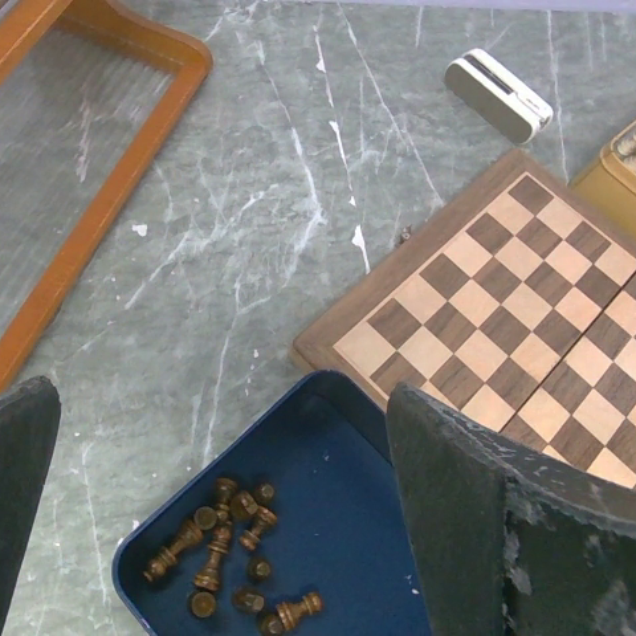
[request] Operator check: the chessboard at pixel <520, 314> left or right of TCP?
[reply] The chessboard at pixel <520, 314> is positioned to the gripper's right.
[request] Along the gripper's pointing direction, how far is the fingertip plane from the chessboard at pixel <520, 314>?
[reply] Measured along the approach axis, the fingertips are short of the chessboard at pixel <520, 314> by 19.9 cm.
